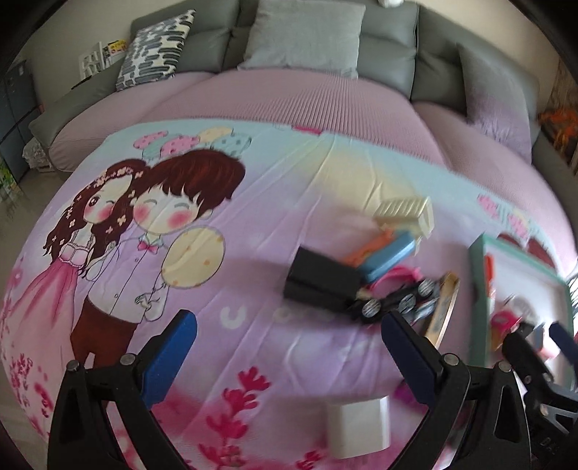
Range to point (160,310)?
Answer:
0.159 meters
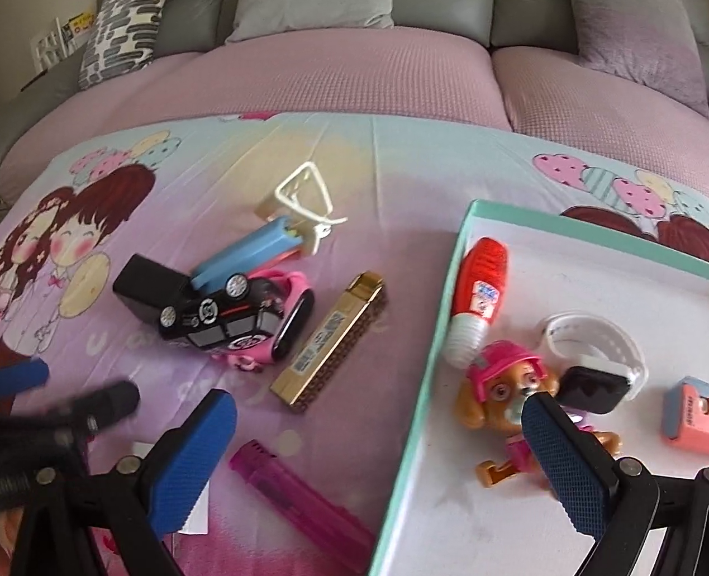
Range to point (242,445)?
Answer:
0.153 meters
